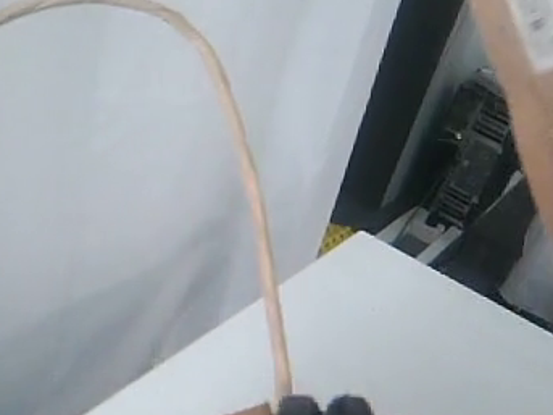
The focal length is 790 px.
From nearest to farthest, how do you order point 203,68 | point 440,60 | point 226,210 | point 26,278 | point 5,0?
point 5,0 → point 26,278 → point 203,68 → point 226,210 → point 440,60

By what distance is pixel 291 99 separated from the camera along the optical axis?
2.253 feet

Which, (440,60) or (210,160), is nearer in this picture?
(210,160)

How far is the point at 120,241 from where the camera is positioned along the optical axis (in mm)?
566

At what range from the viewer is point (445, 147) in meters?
2.440

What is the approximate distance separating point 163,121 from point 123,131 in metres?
0.040

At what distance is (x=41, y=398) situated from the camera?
1.843ft

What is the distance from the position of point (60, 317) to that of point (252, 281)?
0.268 meters

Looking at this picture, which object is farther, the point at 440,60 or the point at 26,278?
the point at 440,60

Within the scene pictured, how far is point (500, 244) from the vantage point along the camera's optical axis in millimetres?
2500

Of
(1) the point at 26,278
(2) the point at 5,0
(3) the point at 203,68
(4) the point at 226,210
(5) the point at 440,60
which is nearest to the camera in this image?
(2) the point at 5,0

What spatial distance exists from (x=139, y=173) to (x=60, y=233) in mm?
73

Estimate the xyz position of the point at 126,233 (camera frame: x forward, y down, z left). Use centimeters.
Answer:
(57.0, 1.9, 10.6)

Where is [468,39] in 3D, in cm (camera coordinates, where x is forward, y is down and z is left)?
(228.7, -48.1, -55.2)

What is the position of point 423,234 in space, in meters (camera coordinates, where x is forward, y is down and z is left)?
(2.350, 0.082, -0.439)

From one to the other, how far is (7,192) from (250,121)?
0.793ft

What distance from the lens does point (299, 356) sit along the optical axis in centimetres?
58.6

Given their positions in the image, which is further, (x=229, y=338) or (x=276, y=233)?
(x=276, y=233)

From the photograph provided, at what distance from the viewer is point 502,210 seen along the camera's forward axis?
107.69 inches

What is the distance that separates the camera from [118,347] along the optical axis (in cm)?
62.4

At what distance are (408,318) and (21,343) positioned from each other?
0.317m

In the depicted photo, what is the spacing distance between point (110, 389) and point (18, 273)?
183mm

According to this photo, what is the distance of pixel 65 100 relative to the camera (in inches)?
18.19
